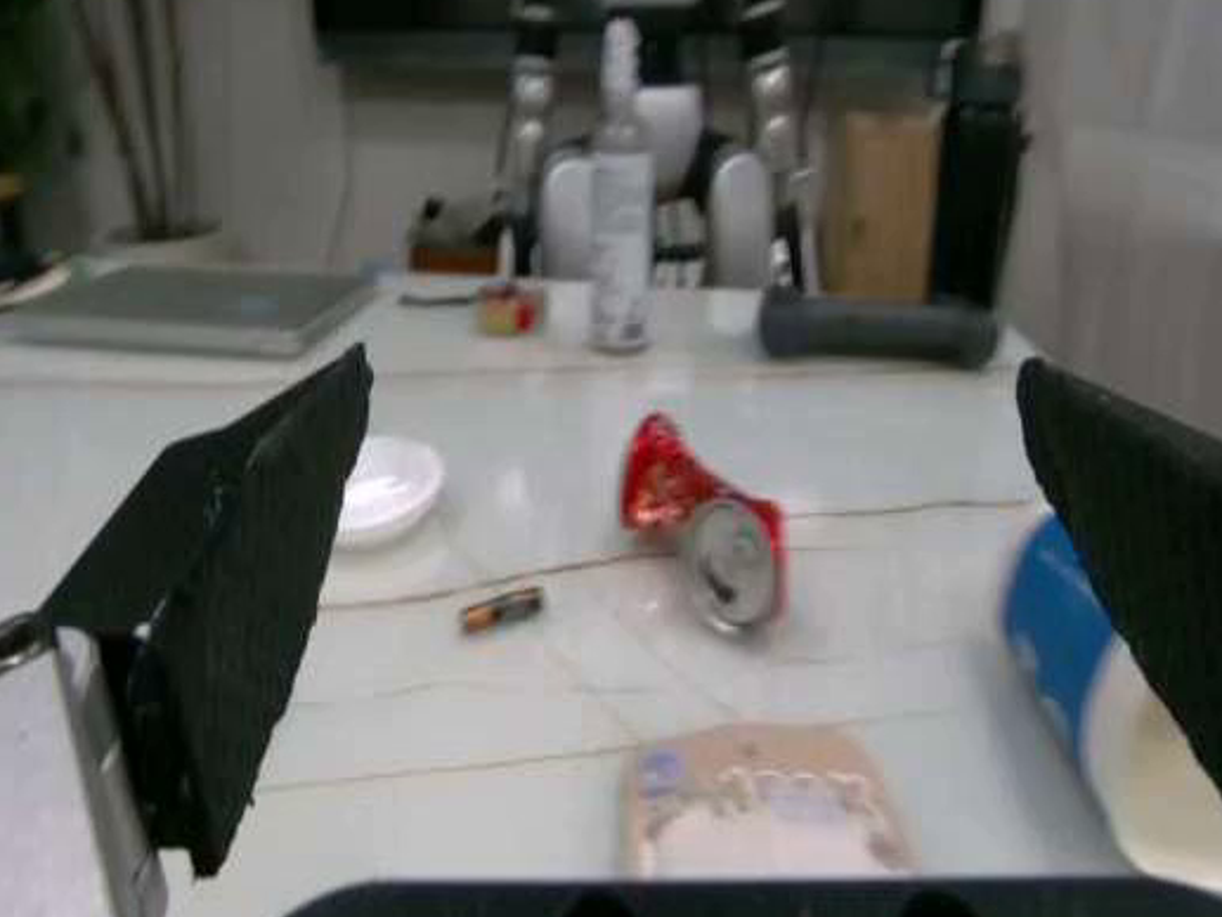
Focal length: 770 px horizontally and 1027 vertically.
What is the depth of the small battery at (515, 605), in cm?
38.1
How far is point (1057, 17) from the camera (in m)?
1.76
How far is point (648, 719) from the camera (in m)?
0.34
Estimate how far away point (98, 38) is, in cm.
224.8
